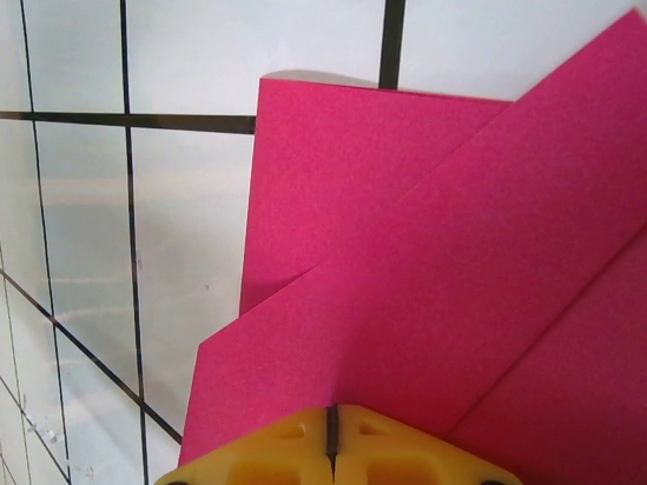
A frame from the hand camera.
Estimate depth: pixel [461, 73].
1. 1.3 inches 2. 3.8 inches 3. 2.7 inches 4. 1.9 inches

3. 2.7 inches

For this photo, is pixel [146, 350] or pixel [487, 471] closer to the camera?
1. pixel [146, 350] 2. pixel [487, 471]

2. pixel [487, 471]

What depth does the camera see pixel [456, 460] at?
1. 0.6 inches 2. 1.0 inches 3. 2.6 inches 4. 1.6 inches

3. 2.6 inches

